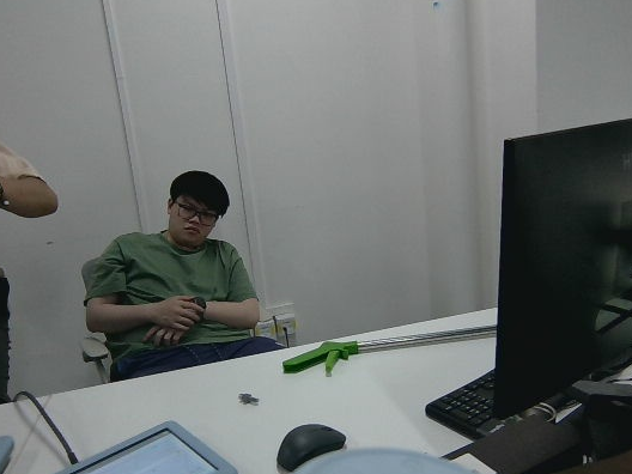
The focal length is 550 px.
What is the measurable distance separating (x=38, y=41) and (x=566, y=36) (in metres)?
1.87

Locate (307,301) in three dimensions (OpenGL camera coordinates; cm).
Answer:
(-4.0, -29.1, -251.0)

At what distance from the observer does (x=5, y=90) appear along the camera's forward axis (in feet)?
6.83

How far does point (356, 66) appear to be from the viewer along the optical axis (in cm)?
237.3

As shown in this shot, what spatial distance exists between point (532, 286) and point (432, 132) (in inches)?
75.45

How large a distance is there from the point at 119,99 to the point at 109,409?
1.48 m

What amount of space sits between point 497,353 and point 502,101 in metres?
1.63

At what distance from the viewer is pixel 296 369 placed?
109.9 cm

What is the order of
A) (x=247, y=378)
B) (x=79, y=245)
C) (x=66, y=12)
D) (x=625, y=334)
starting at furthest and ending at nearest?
(x=79, y=245)
(x=66, y=12)
(x=247, y=378)
(x=625, y=334)

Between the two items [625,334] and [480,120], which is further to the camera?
[480,120]

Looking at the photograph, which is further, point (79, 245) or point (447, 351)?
point (79, 245)

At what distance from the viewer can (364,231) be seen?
2.52 m

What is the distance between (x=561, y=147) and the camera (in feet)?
1.91

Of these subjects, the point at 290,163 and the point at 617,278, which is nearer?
the point at 617,278

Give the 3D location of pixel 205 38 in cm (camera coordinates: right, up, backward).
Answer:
(-43.6, 78.3, -220.8)

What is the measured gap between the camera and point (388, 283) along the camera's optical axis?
259.4 centimetres

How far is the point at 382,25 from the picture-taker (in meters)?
2.37

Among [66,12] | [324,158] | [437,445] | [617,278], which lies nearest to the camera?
[617,278]

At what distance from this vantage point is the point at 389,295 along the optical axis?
2.61 meters

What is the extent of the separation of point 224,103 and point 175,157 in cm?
29.6

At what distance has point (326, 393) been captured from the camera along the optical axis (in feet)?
3.28

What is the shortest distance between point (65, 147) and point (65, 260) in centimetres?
44.4

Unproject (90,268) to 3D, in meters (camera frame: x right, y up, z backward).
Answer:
(-0.740, -0.104, -1.842)
